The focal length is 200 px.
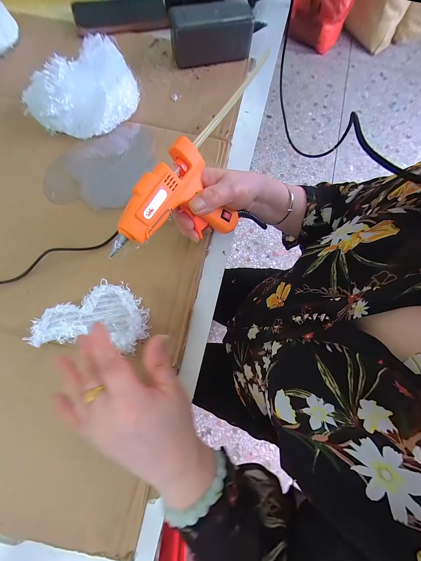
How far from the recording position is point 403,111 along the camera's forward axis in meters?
1.41

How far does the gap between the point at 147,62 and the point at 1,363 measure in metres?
0.52

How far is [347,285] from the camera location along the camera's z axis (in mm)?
207

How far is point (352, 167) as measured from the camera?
1300mm

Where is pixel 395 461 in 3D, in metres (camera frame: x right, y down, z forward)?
(0.113, 0.110, 0.124)

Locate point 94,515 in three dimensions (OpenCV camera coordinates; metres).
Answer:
(-0.122, 0.249, 0.216)

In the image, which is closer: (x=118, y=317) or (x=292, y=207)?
(x=118, y=317)

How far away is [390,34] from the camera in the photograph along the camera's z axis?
1519 millimetres

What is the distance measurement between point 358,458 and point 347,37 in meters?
2.48

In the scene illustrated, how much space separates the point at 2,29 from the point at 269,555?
0.79 m

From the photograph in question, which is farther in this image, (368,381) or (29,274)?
(29,274)

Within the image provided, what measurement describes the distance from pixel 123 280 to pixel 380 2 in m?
2.62

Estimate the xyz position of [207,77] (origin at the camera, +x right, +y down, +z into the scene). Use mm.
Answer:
(-5, -369, 370)

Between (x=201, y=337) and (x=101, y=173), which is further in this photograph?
(x=101, y=173)

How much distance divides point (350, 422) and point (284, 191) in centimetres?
26.7

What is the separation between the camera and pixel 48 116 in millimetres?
286

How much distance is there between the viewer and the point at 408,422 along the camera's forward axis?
12.5 cm

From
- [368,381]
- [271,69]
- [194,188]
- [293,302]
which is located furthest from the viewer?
[271,69]

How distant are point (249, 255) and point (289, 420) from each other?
994 millimetres

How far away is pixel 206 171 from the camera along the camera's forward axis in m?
0.23

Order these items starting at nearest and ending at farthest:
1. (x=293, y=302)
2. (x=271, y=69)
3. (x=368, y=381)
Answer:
(x=368, y=381) < (x=293, y=302) < (x=271, y=69)

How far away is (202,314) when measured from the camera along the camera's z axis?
27.0 centimetres

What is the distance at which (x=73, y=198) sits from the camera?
0.30 m
